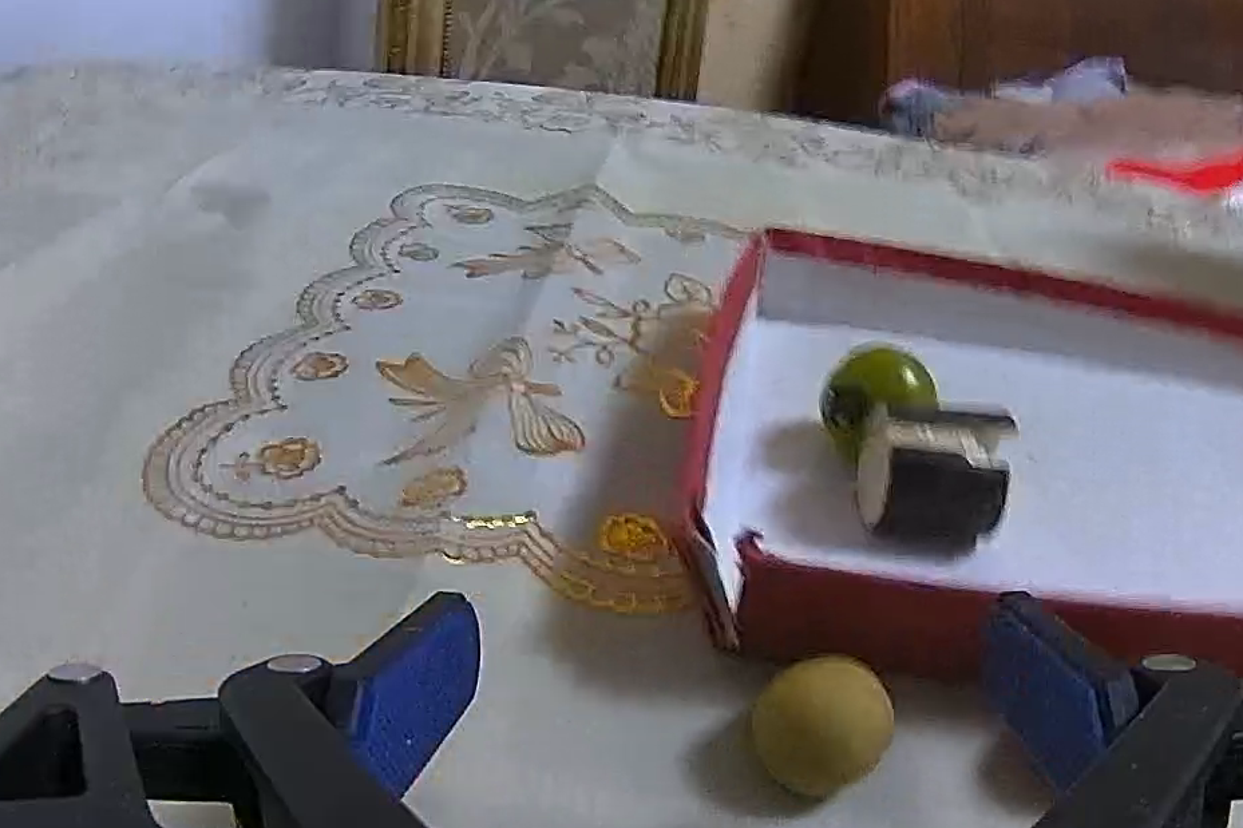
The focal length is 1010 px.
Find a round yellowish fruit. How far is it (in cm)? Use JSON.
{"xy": [820, 725], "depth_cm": 17.8}
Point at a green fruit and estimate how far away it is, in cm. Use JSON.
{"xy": [879, 375], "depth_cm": 28.4}
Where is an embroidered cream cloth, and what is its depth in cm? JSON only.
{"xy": [151, 375], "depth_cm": 27.8}
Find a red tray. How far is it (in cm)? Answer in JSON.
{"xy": [1170, 514], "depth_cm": 29.4}
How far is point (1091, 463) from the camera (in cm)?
31.5
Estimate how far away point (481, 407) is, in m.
0.287
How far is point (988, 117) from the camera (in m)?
1.241
